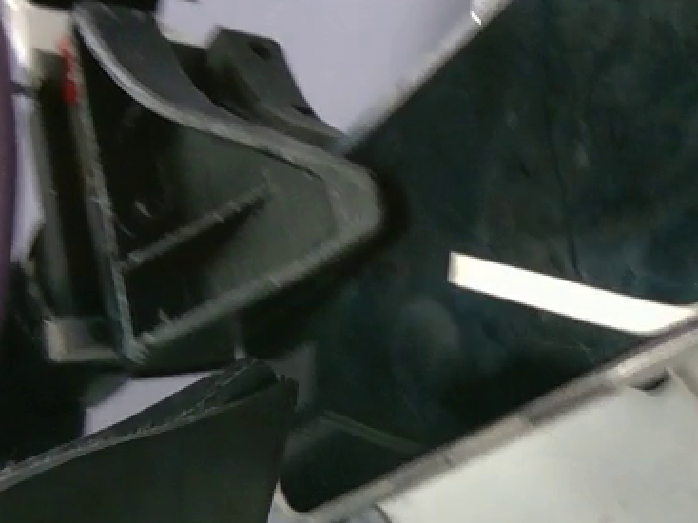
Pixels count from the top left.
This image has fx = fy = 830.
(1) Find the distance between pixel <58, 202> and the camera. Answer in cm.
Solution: 23.5 cm
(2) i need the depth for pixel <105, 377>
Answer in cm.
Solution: 29.3 cm
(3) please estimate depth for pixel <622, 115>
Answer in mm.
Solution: 126 mm
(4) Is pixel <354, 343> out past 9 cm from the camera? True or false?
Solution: true
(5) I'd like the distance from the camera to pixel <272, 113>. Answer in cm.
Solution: 23.2 cm
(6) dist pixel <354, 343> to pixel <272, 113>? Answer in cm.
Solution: 7.9 cm
